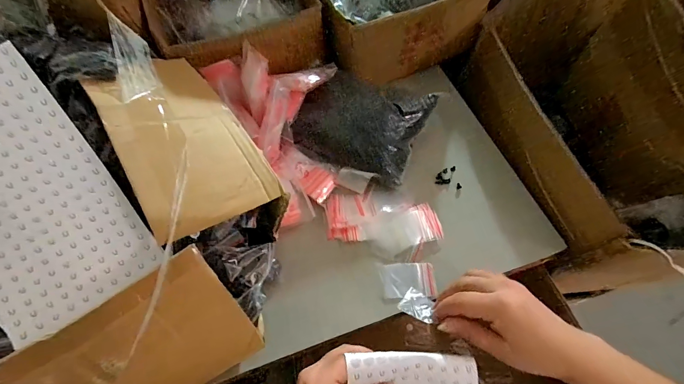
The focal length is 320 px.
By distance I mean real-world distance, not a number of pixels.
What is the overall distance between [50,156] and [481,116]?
56.6 cm

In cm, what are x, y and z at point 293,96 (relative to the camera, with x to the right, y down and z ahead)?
(-6.5, -12.7, 43.3)

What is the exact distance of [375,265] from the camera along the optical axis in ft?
1.328

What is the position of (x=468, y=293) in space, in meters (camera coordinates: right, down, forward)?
(0.124, 0.099, 0.316)

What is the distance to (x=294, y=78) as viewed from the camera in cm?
42.1

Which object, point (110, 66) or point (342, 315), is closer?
point (110, 66)

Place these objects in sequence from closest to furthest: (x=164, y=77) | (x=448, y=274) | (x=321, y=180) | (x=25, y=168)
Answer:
(x=25, y=168) < (x=164, y=77) < (x=448, y=274) < (x=321, y=180)

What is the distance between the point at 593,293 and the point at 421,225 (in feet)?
1.080

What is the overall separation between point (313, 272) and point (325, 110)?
0.706ft

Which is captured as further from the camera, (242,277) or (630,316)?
(630,316)

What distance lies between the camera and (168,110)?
0.325 m

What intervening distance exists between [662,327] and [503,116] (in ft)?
1.194

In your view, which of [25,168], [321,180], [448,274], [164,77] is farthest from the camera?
[321,180]

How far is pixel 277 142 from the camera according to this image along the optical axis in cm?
43.0

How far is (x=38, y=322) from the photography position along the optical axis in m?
0.269

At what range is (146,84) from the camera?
327 mm

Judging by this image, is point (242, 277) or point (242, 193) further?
point (242, 277)

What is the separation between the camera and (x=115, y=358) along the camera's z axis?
0.893ft

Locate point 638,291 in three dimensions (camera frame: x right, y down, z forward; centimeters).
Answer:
(41.1, 13.8, 44.9)

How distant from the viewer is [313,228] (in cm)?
42.8

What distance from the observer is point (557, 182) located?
0.418 metres

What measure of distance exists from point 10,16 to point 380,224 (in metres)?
0.427

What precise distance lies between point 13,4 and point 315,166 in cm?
33.5
